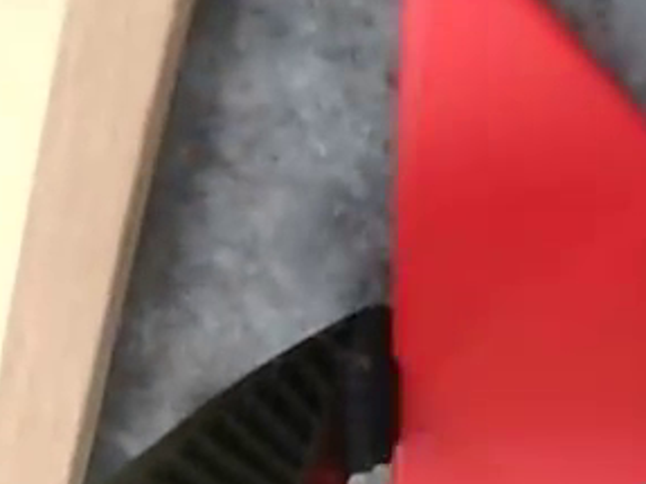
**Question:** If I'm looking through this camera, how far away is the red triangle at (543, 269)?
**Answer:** Approx. 10.5 cm.

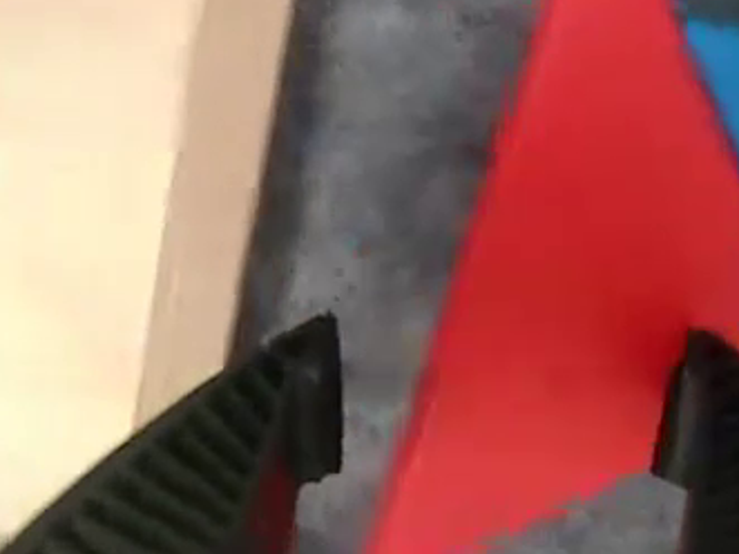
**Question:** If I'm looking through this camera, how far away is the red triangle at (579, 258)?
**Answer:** Approx. 11.2 cm.

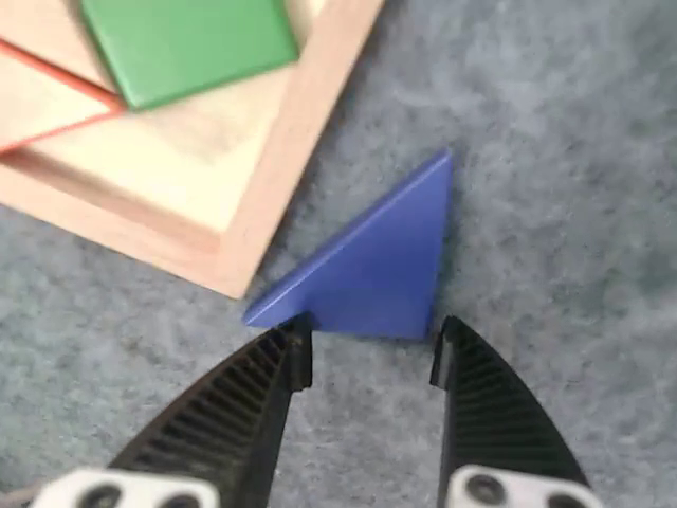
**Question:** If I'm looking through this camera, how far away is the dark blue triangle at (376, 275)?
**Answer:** Approx. 11.3 cm.

